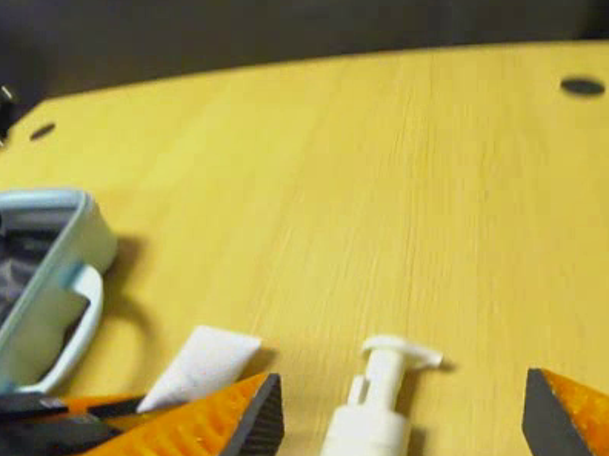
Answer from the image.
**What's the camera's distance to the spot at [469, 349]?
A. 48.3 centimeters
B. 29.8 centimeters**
B

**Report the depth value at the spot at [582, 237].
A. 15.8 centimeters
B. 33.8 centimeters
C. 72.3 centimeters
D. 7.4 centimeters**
B

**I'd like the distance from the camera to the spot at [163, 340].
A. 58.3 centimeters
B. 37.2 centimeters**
B

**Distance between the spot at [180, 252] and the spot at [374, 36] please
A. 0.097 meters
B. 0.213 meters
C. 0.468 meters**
C

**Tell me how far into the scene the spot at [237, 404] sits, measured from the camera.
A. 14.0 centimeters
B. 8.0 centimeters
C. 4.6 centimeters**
A

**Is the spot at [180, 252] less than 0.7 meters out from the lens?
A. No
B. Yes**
B

